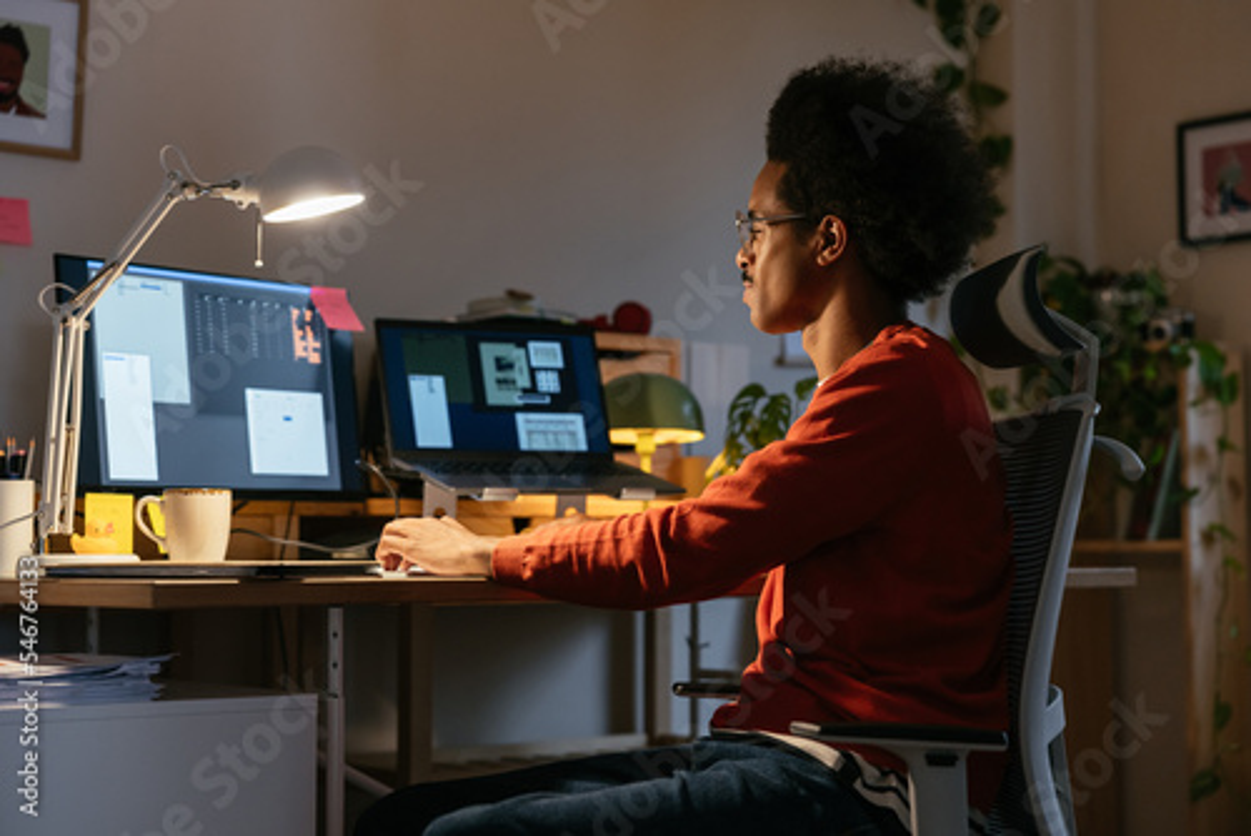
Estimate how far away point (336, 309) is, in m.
2.42
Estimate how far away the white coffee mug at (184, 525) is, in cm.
190.0
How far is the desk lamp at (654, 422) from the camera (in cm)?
275.8
